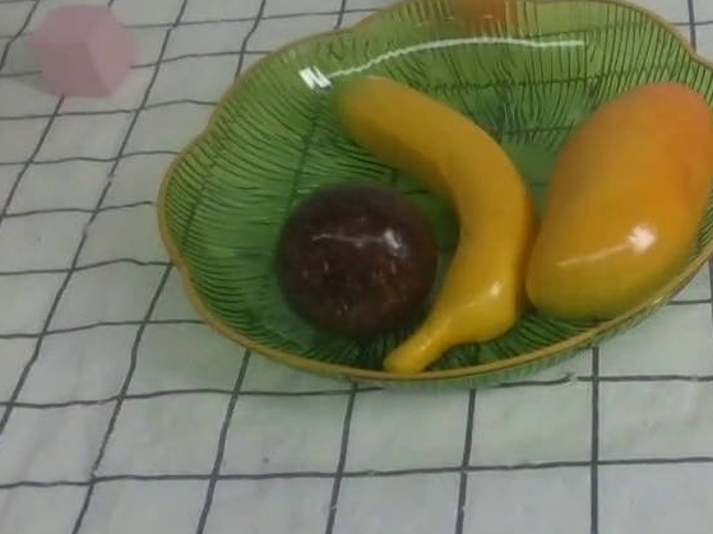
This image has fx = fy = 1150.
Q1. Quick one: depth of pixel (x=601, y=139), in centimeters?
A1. 44.9

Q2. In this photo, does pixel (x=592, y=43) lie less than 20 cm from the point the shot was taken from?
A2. No.

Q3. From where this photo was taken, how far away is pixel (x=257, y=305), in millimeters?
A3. 500

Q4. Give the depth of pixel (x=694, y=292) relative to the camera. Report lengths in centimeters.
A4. 45.7

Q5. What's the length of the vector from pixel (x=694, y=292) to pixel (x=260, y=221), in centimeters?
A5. 20.3

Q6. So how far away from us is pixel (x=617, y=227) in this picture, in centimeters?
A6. 42.2

